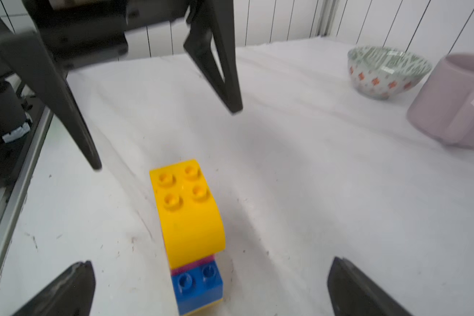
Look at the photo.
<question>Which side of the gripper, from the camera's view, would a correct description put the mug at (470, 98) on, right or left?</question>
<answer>right</answer>
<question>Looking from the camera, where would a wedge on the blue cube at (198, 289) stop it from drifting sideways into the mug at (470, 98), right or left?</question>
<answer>right</answer>
